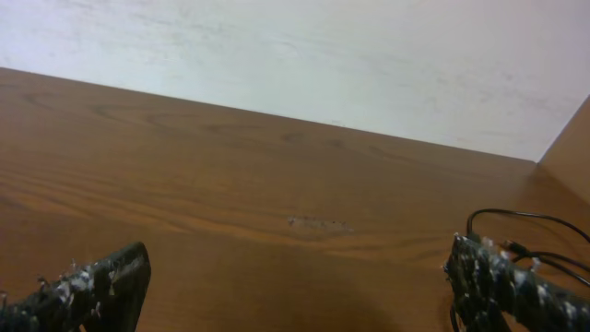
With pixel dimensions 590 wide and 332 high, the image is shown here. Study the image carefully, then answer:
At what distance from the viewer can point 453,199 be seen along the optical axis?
467 millimetres

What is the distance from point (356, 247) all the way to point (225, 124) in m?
0.328

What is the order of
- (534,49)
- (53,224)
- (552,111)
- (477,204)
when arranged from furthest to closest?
(552,111)
(534,49)
(477,204)
(53,224)

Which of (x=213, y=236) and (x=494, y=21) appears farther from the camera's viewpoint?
(x=494, y=21)

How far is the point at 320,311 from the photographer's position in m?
0.267

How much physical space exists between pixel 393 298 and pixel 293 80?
0.415 m

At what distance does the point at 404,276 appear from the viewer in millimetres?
319

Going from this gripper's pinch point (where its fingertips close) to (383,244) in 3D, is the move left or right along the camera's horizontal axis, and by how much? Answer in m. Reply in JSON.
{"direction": "right", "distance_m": 0.108}

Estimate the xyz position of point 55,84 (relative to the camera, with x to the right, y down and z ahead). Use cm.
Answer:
(-44.2, -15.0, 55.3)

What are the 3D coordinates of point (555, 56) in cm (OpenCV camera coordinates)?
(48.1, -19.7, 54.2)

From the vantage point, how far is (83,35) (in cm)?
53.0

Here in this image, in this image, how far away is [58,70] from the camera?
566 millimetres

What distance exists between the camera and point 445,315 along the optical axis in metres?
0.285

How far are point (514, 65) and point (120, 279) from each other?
694 mm

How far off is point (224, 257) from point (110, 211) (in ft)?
0.452

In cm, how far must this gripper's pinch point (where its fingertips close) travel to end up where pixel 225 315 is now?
18.8

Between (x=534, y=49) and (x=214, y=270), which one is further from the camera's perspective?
(x=534, y=49)

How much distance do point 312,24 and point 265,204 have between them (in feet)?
1.091

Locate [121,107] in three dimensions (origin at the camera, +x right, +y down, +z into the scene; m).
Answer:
(-0.302, -0.101, 0.525)

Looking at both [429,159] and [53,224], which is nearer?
[53,224]

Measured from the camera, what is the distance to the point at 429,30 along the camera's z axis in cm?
52.4

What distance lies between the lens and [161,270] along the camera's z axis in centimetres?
27.4

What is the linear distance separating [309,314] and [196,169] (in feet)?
0.802

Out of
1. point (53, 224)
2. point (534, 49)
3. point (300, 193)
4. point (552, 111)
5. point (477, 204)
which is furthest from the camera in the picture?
point (552, 111)

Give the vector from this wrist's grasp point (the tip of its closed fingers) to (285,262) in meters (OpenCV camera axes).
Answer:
(-0.007, 0.065, 0.212)

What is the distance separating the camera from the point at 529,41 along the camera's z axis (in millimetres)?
530

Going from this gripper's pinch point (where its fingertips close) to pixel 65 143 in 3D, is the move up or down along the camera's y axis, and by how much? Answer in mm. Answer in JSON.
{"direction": "up", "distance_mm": 64}
